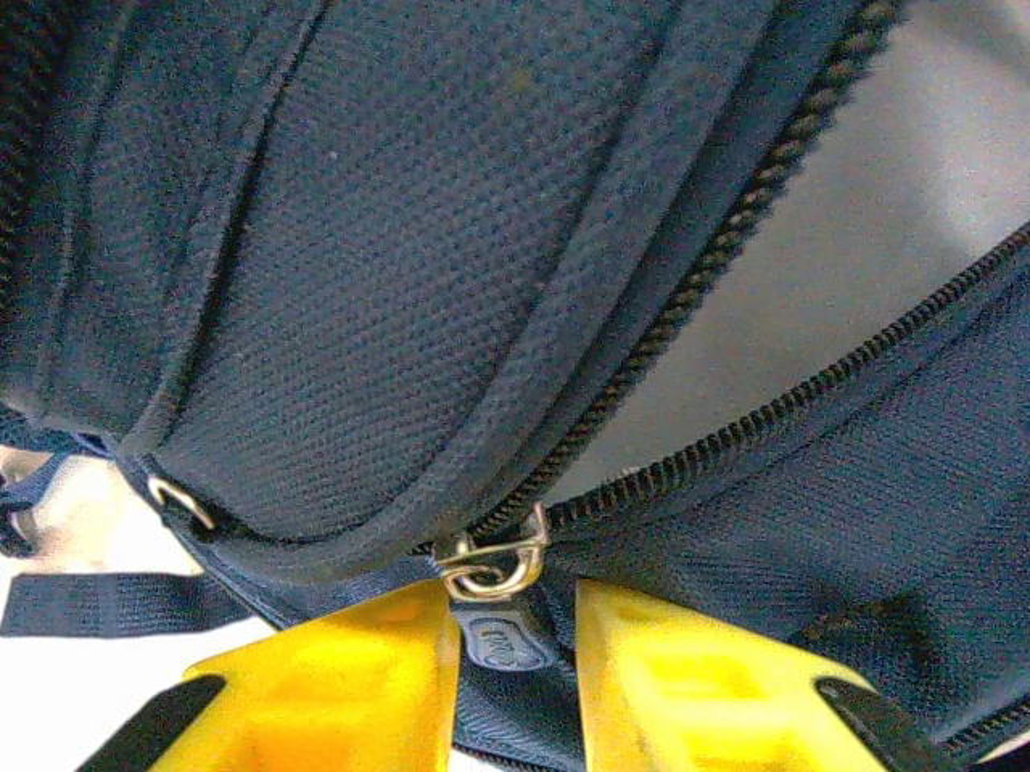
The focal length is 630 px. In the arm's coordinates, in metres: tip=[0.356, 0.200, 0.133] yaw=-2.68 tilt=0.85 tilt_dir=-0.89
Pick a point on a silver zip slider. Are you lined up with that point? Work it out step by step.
Silver zip slider: pixel (456, 554)
Spot straight below the gripper: (521, 611)
Error right in the image: about -0.004 m
Error up in the image: about 0.007 m
Image right, in the arm's axes = (cos(yaw), sin(yaw)) = (cos(-2.68), sin(-2.68)) = (-0.895, -0.445)
Image up, in the arm's axes = (-sin(yaw), cos(yaw)) = (0.445, -0.895)
Move = error right * image right + error up * image up = -0.004 * (-0.895, -0.445) + 0.007 * (0.445, -0.895) = (0.007, -0.004) m
New position = tip + move = (0.356, 0.200) + (0.007, -0.004) = (0.363, 0.196) m
Distance to move = sqrt(0.007^2 + (-0.004)^2) = 0.008 m
Lined up (within 0.02 m)? 0.008 < 0.02, so yes
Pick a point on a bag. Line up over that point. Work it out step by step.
Bag: pixel (359, 269)
Spot straight below the gripper: (521, 611)
Error right in the image: about -0.008 m
Error up in the image: about 0.034 m
Image right, in the arm's axes = (cos(yaw), sin(yaw)) = (cos(-2.68), sin(-2.68)) = (-0.895, -0.445)
Image up, in the arm's axes = (-sin(yaw), cos(yaw)) = (0.445, -0.895)
Move = error right * image right + error up * image up = -0.008 * (-0.895, -0.445) + 0.034 * (0.445, -0.895) = (0.022, -0.027) m
New position = tip + move = (0.356, 0.200) + (0.022, -0.027) = (0.378, 0.173) m
Distance to move = sqrt(0.022^2 + (-0.027)^2) = 0.035 m
Lined up already (within 0.02 m)? 0.035 >= 0.02, so no
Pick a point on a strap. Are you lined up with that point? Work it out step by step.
Strap: pixel (49, 603)
Spot straight below the gripper: (521, 611)
Error right in the image: about -0.224 m
Error up in the image: about 0.003 m
Image right, in the arm's axes = (cos(yaw), sin(yaw)) = (cos(-2.68), sin(-2.68)) = (-0.895, -0.445)
Image up, in the arm's axes = (-sin(yaw), cos(yaw)) = (0.445, -0.895)
Move = error right * image right + error up * image up = -0.224 * (-0.895, -0.445) + 0.003 * (0.445, -0.895) = (0.202, 0.097) m
New position = tip + move = (0.356, 0.200) + (0.202, 0.097) = (0.558, 0.297) m
Distance to move = sqrt(0.202^2 + 0.097^2) = 0.224 m
Lined up (within 0.02 m)? 0.224 >= 0.02, so no
